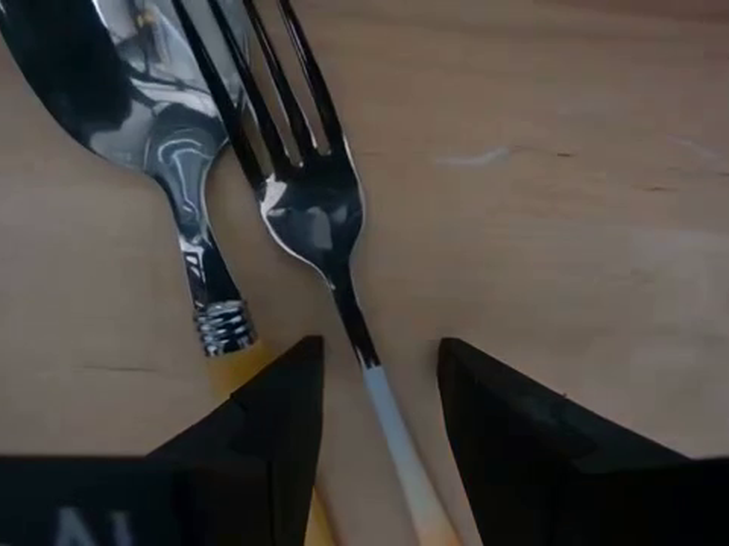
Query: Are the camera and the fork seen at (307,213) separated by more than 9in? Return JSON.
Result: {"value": false}
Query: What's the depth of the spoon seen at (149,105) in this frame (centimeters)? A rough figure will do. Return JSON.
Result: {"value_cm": 9}
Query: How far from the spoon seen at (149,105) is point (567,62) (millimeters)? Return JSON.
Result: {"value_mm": 84}
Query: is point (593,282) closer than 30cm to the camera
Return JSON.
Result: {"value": true}
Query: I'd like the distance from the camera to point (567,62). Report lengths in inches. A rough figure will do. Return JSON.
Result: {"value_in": 4}
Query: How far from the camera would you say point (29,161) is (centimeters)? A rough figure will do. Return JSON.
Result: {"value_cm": 10}
